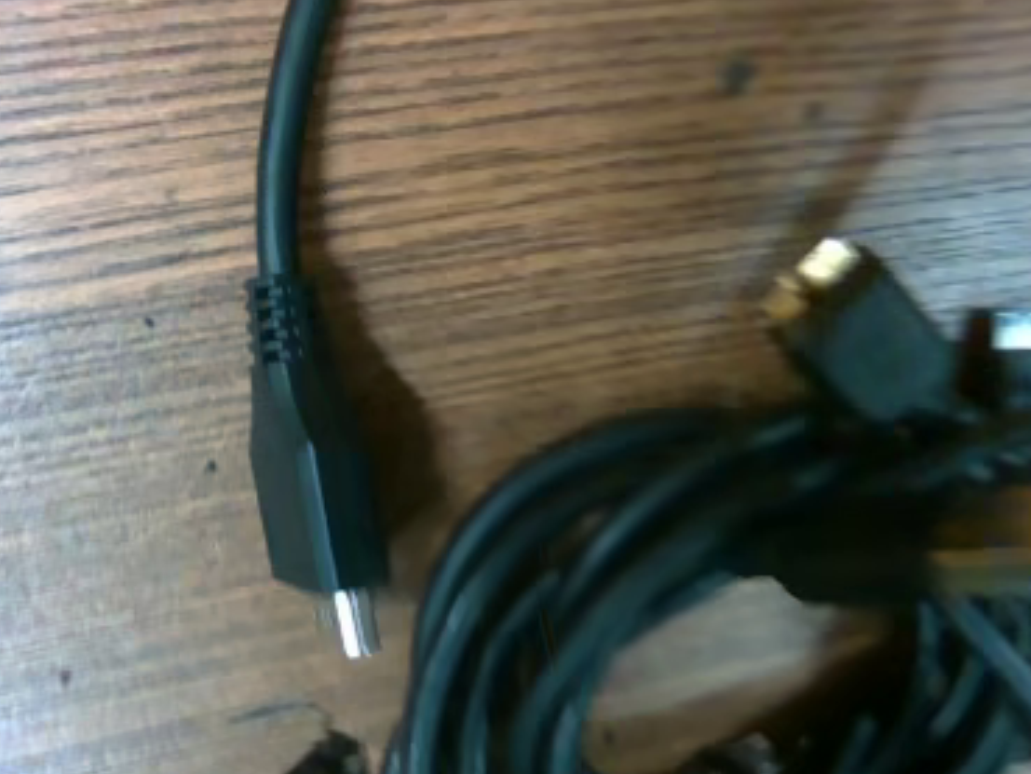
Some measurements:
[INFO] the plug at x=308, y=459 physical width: 1.6 cm
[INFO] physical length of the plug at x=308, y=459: 5.6 cm
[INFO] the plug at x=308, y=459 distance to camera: 12.1 cm
